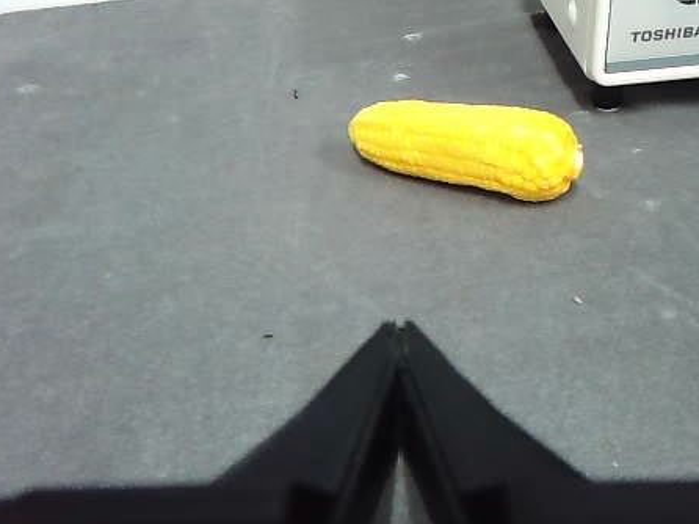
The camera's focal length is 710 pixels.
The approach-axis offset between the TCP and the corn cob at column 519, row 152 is 22.5 cm.
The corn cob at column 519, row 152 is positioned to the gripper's right.
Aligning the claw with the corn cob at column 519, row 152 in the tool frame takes 5.8 cm right and 2.7 cm down.
